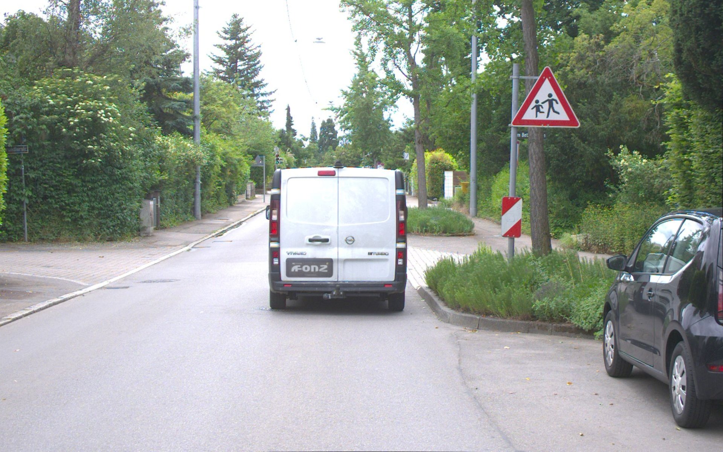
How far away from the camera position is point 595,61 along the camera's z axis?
39.0m

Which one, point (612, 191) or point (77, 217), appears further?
point (612, 191)

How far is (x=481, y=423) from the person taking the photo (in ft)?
29.2

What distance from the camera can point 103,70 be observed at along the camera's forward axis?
1470 inches

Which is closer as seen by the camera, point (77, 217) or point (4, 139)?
point (4, 139)

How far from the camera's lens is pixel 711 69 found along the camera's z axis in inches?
736

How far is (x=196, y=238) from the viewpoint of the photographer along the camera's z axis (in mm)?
39043

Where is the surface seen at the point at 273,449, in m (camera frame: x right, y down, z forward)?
(-0.52, 1.39, 7.94)

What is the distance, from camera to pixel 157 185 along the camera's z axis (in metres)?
39.8

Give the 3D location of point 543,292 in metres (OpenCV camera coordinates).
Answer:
(2.14, 0.81, 14.91)

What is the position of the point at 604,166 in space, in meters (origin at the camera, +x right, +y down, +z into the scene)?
(7.39, -1.65, 38.88)

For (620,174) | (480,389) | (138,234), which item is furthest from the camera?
(620,174)

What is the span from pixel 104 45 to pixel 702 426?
30.9 m

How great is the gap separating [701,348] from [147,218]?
1235 inches

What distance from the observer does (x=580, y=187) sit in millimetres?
40879

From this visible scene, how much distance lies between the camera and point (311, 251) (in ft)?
53.7

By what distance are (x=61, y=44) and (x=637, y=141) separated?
17.3 meters

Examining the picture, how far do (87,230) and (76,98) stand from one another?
365 cm

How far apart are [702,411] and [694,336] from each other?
0.50m

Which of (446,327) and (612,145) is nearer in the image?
(446,327)

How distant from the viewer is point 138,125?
36391mm

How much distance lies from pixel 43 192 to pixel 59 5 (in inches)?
211

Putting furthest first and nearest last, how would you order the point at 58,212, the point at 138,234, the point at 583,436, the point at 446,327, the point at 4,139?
1. the point at 138,234
2. the point at 58,212
3. the point at 4,139
4. the point at 446,327
5. the point at 583,436
